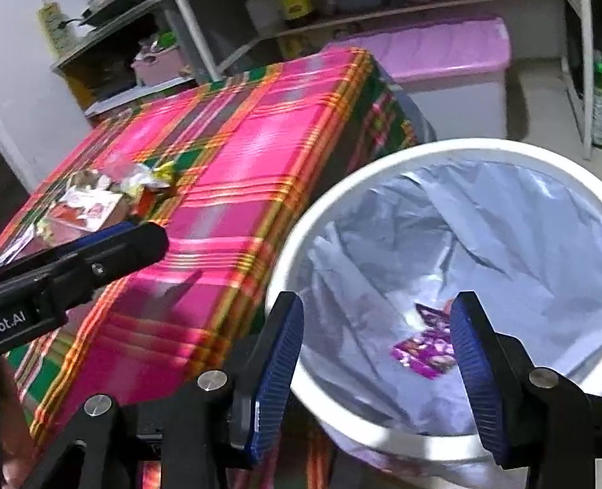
[request] Need depth of the purple wrapper near (429, 349) from the camera.
[reply] Depth: 31.7 cm.
[request] Relative to the camera, is the pink-lidded box near (442, 48) farther off than the spot at (236, 195)?
[reply] Yes.
[request] Report the depth value at the white bin near (461, 152).
[reply] Roughly 29.6 cm.
[request] Which of the two, the spot at (148, 388) or the spot at (274, 216), is further from the camera?
[reply] The spot at (274, 216), by depth.
[request] camera to the spot at (331, 205) distance pls
[reply] I'd say 31.0 cm.
[request] I'd like the distance from the camera to the spot at (316, 123).
[reply] About 36.1 cm from the camera.
